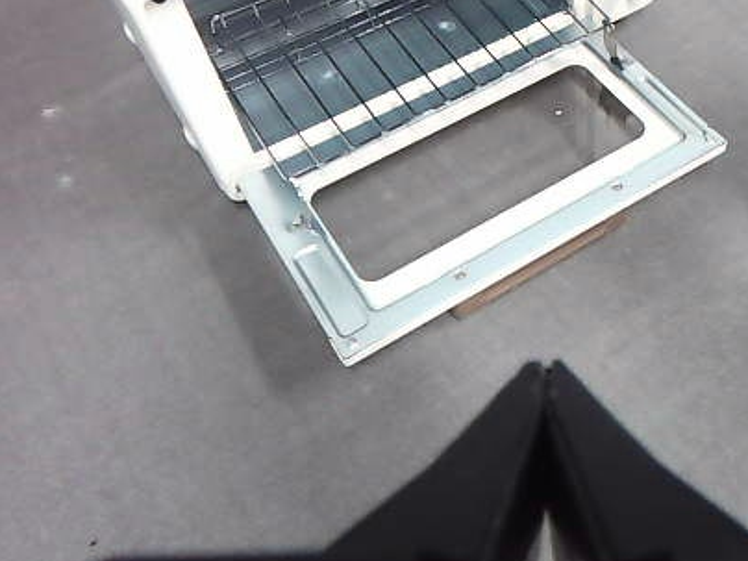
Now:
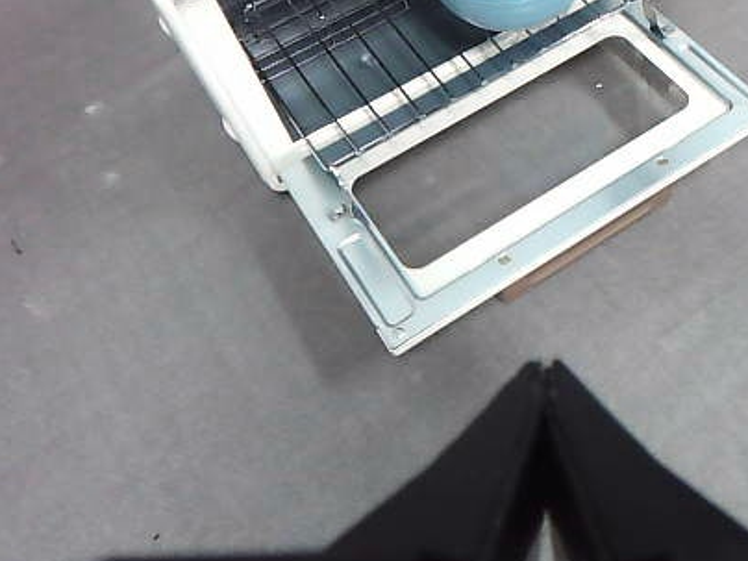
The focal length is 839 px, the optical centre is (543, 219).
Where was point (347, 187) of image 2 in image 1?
[305, 199]
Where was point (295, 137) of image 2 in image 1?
[256, 148]
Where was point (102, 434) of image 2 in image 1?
[43, 437]
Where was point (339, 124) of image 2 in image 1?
[302, 137]
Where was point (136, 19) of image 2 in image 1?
[99, 25]
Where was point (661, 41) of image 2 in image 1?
[620, 72]
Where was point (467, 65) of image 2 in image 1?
[431, 86]
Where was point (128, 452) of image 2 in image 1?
[68, 457]
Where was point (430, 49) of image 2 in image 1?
[396, 68]
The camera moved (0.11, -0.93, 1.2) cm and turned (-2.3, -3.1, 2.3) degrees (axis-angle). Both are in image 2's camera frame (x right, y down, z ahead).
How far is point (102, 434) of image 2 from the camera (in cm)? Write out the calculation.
Match in image 1: (43, 437)
Lens distortion: small
Without the rotation = (43, 437) rotated by (2.3, 3.1, -2.3) degrees = (115, 414)
Parallax in y = 414 − 434 = -20 px
Pixels from centre = 414 − 219 = 195 px
Depth = (focal length × move down − pixels from centre × move ahead) / parallax = (839 × (-0.93) − 195 × 1.2) / (-20) = (-780.27 − 234) / (-20) = -1014.27 / (-20) = 50.7 cm
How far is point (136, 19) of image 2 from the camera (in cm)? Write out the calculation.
Match in image 1: (99, 25)
Lens distortion: small
Without the rotation = (99, 25) rotated by (2.3, 3.1, -2.3) degrees = (144, 12)
Parallax in x = 144 − 136 = 8 px, too small to triangulate
Depth ≈ 69.2 cm
